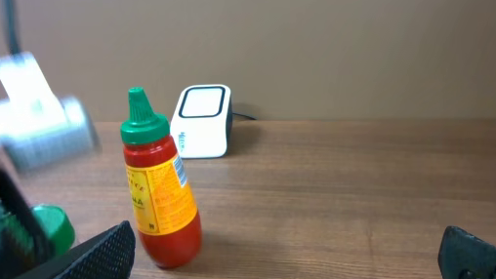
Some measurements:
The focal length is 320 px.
- From the camera, how far is the white barcode scanner? Round it. Reply in plain English.
- About 51 centimetres.
- Could you tell me how far to the left or right the white barcode scanner is from the fingers? Round it. Reply in plain English.
- About 14 centimetres to the left, I think.
